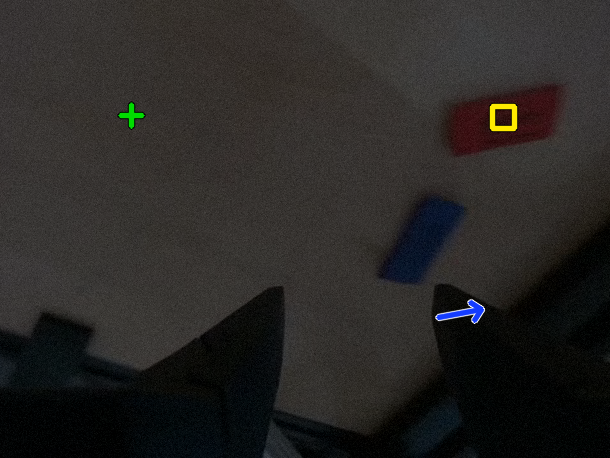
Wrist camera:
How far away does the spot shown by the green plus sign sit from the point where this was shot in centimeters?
15.2

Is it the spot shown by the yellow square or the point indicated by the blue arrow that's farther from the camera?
spot shown by the yellow square

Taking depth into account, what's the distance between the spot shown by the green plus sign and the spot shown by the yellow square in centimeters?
14.9

